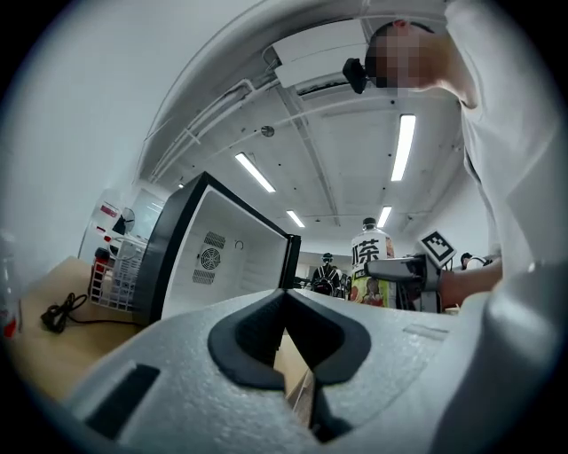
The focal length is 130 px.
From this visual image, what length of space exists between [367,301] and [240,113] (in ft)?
10.585

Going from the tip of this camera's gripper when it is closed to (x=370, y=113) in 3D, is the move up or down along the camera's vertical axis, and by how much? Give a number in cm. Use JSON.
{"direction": "up", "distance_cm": 188.9}

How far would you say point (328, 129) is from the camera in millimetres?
2096

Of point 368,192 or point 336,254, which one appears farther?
point 336,254

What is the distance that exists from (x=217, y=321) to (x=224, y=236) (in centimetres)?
52.4

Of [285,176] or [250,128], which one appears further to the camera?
[285,176]

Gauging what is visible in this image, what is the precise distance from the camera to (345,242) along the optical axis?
18.377 feet

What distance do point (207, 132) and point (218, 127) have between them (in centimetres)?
41.9

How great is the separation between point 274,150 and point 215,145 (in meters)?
1.627

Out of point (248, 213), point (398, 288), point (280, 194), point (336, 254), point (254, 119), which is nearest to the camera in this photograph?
point (398, 288)

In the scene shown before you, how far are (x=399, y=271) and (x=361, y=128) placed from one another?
2.766m

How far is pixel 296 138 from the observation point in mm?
2491

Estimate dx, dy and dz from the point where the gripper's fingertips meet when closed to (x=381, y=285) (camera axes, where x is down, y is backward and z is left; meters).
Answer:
(0.040, -0.060, -0.141)

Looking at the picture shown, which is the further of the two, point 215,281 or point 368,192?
point 368,192

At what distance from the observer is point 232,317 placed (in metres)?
0.063

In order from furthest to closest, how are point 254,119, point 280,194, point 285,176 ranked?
point 280,194 > point 285,176 > point 254,119

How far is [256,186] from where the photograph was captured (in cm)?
430.9

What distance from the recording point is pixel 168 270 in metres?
0.192

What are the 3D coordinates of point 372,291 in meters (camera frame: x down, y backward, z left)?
(0.103, -0.173, -0.136)

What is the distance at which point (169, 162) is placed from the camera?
2.624m

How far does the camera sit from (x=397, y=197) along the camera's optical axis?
306.7 centimetres

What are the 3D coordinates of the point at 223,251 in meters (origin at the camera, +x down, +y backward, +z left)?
(0.112, -0.526, 0.255)

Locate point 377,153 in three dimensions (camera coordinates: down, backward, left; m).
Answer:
(-1.445, -2.218, -1.894)

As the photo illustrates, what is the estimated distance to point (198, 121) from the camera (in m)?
1.546

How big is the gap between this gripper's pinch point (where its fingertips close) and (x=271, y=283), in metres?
0.440

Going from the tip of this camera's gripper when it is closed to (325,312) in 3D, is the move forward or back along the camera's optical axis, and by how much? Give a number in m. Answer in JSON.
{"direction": "back", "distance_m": 0.041}

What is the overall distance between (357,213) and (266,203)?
3.316 m
